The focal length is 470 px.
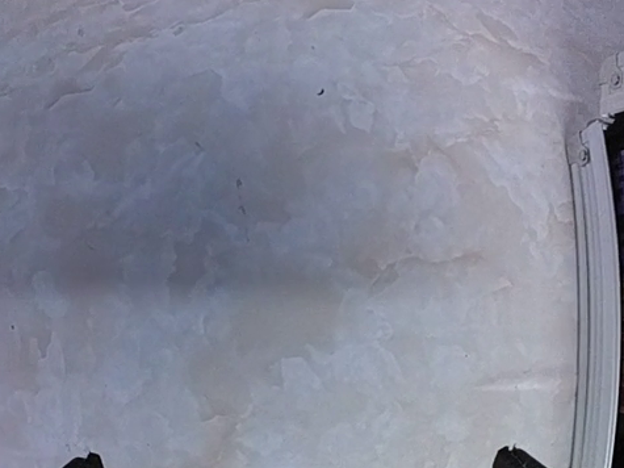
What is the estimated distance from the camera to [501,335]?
21.9 centimetres

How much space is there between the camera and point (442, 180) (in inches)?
9.05

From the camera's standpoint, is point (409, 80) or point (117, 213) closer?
point (117, 213)

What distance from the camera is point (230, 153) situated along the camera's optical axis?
22.1cm

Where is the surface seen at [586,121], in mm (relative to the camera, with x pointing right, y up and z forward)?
(170, 71, 249)

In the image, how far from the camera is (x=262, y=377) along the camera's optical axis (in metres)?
0.204

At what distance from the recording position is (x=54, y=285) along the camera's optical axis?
0.659 feet

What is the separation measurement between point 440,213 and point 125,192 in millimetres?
156

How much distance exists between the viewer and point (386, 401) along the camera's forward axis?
0.207 meters

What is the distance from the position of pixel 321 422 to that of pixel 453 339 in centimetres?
7.5

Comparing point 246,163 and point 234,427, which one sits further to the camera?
point 246,163

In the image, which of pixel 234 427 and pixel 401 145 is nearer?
pixel 234 427

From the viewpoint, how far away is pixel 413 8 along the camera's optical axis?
0.815 feet

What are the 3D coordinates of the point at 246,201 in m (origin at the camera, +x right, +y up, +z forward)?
(-0.031, 0.015, 0.218)

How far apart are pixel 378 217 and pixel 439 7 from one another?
139 mm

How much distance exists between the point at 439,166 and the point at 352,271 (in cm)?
7.1

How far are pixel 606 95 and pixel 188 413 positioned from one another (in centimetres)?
26.3

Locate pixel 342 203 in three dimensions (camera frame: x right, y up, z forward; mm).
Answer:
(14, 15, 222)

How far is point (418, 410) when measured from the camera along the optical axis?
0.208m

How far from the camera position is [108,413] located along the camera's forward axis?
193 mm

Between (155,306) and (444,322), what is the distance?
138 millimetres
